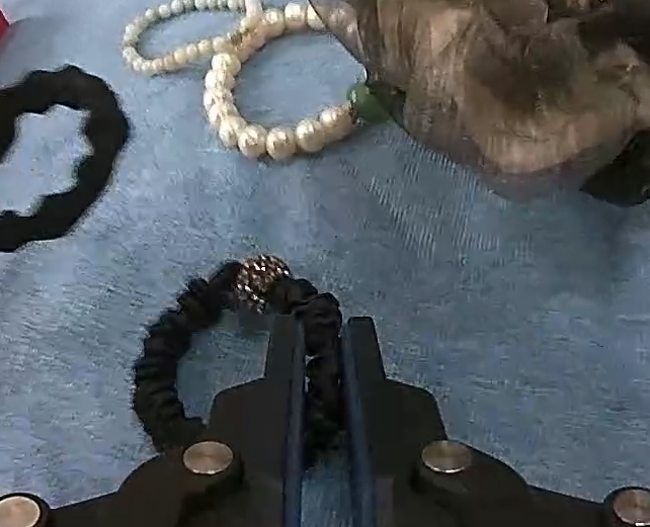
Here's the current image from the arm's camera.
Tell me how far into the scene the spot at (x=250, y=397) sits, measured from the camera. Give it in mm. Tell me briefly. The spot at (x=250, y=397) appears at a camera distance of 96 millimeters.
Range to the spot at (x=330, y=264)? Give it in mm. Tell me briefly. From the viewpoint of this photo, the spot at (x=330, y=264) is 157 millimeters away.
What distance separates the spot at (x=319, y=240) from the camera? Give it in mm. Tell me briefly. The spot at (x=319, y=240) has a depth from the camera of 162 millimeters.
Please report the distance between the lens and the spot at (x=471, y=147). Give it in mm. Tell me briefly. Along the camera's viewing axis, the spot at (x=471, y=147) is 113 millimeters out.
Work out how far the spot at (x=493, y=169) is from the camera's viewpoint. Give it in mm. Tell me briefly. The distance between the lens and the spot at (x=493, y=169) is 113 millimeters.
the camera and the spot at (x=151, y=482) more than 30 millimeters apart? Yes.
